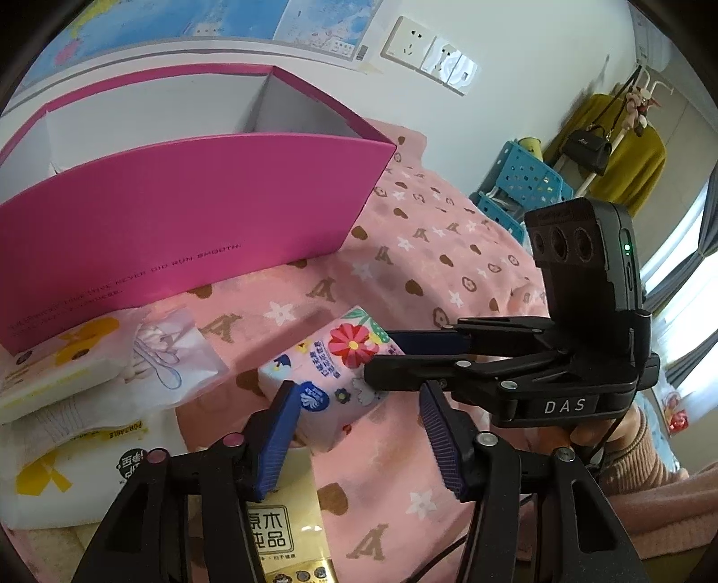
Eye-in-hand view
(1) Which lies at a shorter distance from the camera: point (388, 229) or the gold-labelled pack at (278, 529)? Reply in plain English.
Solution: From the camera's viewpoint, the closer of point (388, 229) and the gold-labelled pack at (278, 529) is the gold-labelled pack at (278, 529).
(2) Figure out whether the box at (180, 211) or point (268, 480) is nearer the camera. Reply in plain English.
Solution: Weighing point (268, 480) against the box at (180, 211) for camera distance, the nearer is point (268, 480).
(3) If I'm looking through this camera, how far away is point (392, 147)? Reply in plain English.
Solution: The camera's distance to point (392, 147) comes out to 15.0 cm.
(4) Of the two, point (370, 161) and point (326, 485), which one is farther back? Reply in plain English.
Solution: Of point (370, 161) and point (326, 485), the one with the larger depth is point (370, 161).
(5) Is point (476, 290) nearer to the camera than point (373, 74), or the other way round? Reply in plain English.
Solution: Comparing how far point (373, 74) and point (476, 290) are from the camera, the nearer is point (476, 290).
